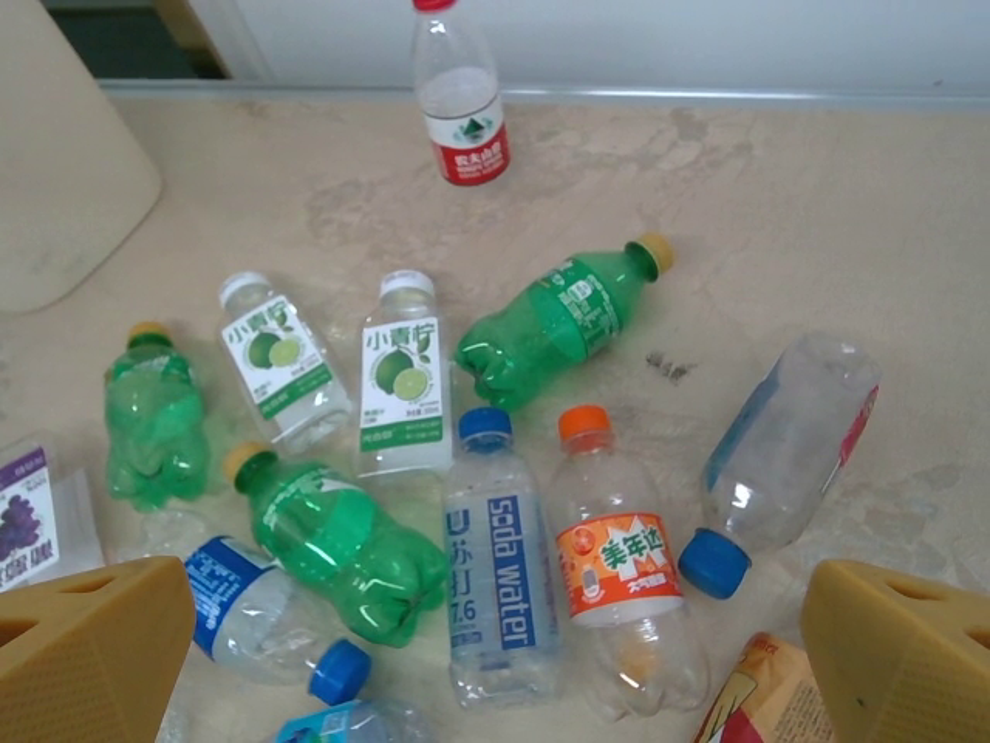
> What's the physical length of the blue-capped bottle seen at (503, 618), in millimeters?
approx. 159 millimeters
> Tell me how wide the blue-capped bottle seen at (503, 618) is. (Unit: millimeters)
approx. 50 millimeters
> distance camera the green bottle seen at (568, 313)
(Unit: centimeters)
approx. 37 centimeters
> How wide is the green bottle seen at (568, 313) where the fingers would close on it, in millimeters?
approx. 59 millimeters
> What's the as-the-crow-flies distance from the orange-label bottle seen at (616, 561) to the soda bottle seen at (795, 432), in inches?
approx. 5 inches
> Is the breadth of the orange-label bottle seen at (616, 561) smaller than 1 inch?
no
